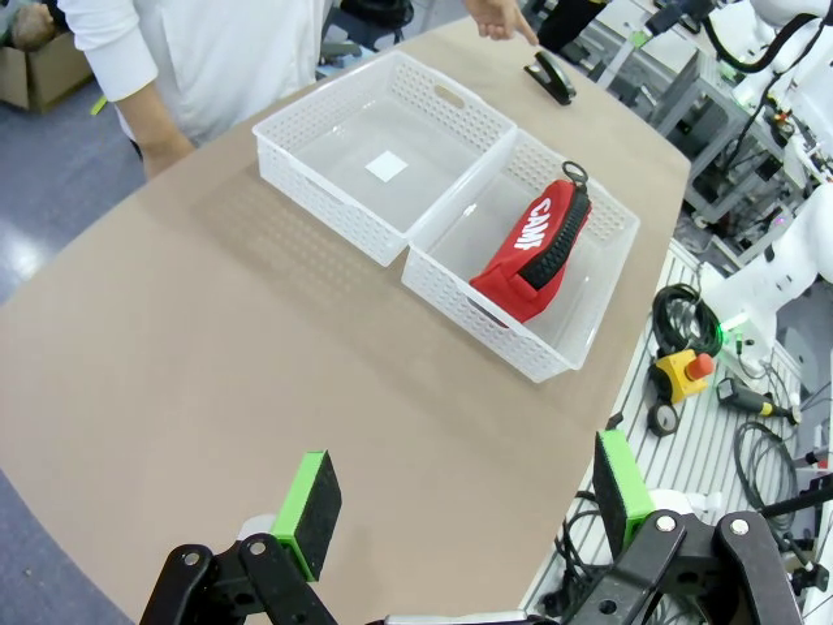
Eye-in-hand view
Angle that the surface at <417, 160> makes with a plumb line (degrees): 90
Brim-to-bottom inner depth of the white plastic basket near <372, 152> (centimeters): 7.3
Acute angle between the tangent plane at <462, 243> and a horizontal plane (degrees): 0
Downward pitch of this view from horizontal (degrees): 57
